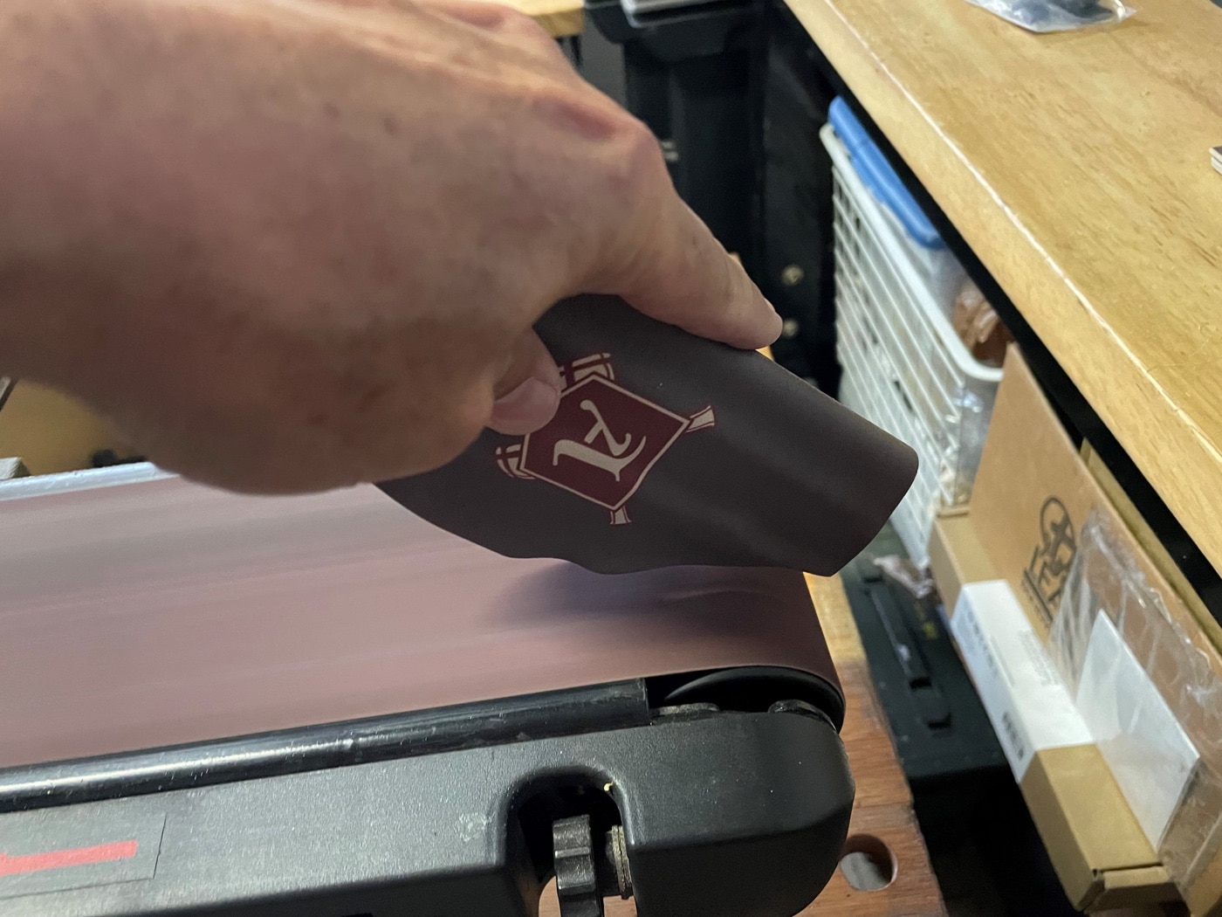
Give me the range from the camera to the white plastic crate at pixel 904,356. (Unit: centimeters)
approx. 82.5 cm
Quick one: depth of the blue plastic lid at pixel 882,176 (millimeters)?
approx. 735 mm
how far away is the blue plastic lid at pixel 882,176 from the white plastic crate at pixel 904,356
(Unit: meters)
approx. 0.141 m
